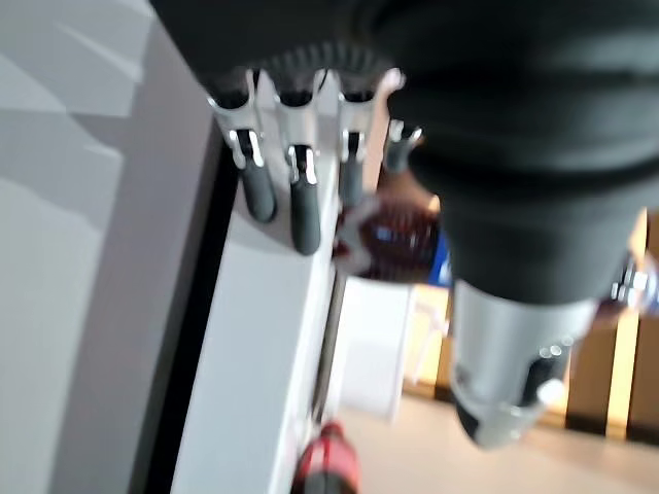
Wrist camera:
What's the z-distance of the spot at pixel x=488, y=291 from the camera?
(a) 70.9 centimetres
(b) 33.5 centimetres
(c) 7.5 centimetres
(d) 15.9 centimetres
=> c
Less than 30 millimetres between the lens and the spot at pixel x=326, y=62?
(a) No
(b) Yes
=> a
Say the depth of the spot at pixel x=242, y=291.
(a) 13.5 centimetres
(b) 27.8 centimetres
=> a
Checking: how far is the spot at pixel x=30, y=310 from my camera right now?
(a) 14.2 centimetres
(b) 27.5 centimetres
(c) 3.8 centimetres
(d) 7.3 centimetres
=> a
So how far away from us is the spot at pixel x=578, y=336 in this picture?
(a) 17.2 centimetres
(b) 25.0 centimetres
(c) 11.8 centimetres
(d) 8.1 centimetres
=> d
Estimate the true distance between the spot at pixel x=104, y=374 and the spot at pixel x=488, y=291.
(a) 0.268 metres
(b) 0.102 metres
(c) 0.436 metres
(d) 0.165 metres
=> d
